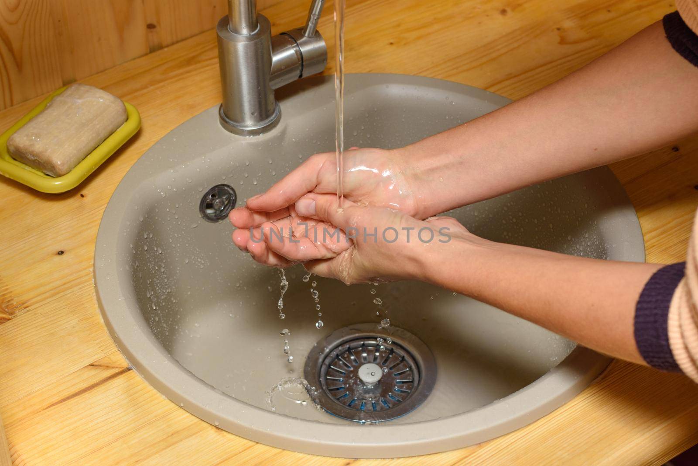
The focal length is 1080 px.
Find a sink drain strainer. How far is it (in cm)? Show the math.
Pixel: (371, 372)
Edges: (305, 372), (435, 372)
Span in the image = 435 - 305 = 130 px
True span ≈ 11.9 cm
Distance from the camera = focal length × true span / span in the image = 1080 × 11.9 / 130 = 98.9 cm
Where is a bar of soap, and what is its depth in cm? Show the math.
Pixel: (67, 130)
Edges: (15, 159), (120, 99)
Span in the image = √((120 - 15)² + (159 - 99)²) = 121 px
True span ≈ 9.9 cm
Distance from the camera = focal length × true span / span in the image = 1080 × 9.9 / 121 = 88.4 cm
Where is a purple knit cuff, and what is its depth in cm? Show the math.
Pixel: (657, 318)
Edges: (652, 367), (662, 267)
Span in the image = √((662 - 652)² + (367 - 267)²) = 100 px
True span ≈ 6.3 cm
Distance from the camera = focal length × true span / span in the image = 1080 × 6.3 / 100 = 68.0 cm
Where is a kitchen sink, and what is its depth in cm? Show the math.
Pixel: (425, 334)
Edges: (94, 267), (643, 258)
Span in the image = √((643 - 94)² + (267 - 258)²) = 549 px
True span ≈ 49.1 cm
Distance from the camera = focal length × true span / span in the image = 1080 × 49.1 / 549 = 96.6 cm
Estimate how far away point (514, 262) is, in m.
0.77
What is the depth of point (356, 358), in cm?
100.6
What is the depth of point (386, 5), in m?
1.08
